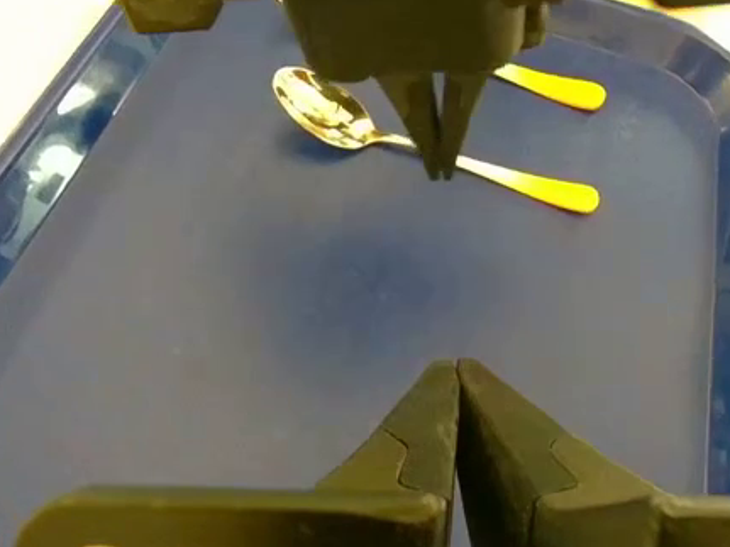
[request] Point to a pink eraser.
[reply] The camera can't see the pink eraser from here.
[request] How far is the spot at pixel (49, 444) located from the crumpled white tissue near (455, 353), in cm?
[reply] I can't spot any crumpled white tissue.
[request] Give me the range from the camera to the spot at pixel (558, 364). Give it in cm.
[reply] 23.5 centimeters
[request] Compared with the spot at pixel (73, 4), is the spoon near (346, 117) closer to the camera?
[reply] yes
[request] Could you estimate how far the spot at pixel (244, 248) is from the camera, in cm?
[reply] 25.0 centimeters
